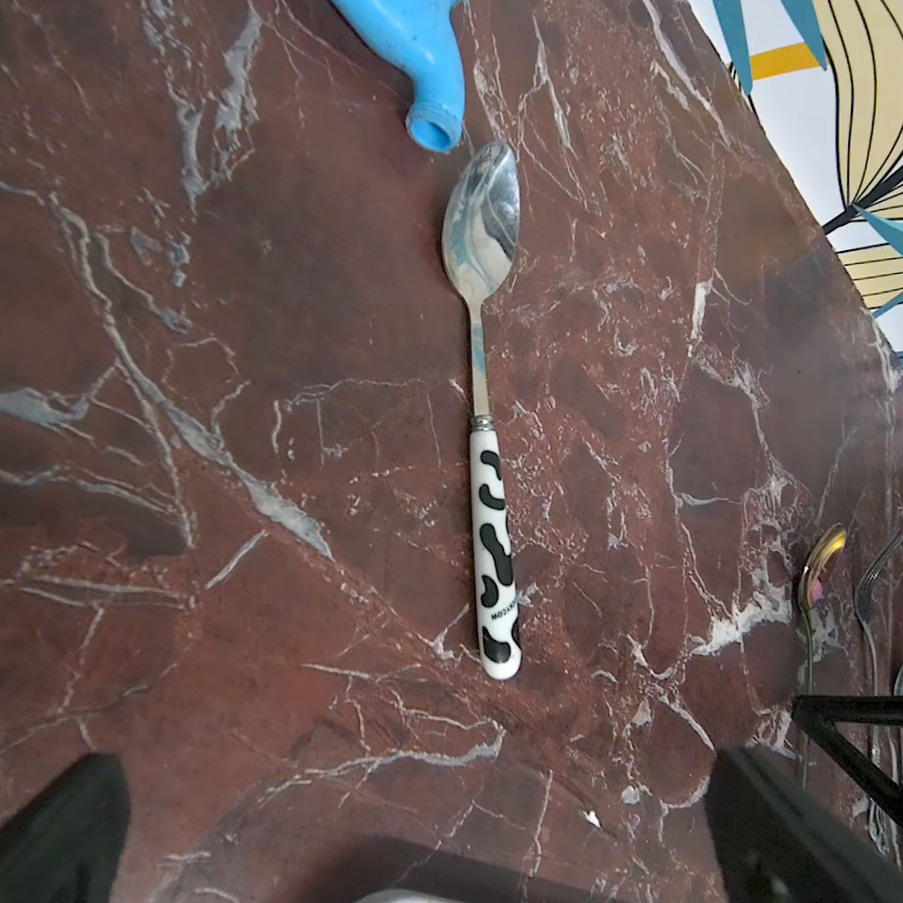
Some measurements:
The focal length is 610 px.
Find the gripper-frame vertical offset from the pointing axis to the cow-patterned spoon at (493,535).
43 mm down
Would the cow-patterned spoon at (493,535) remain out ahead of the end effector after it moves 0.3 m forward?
No
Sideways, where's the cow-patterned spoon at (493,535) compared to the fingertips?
28 mm right
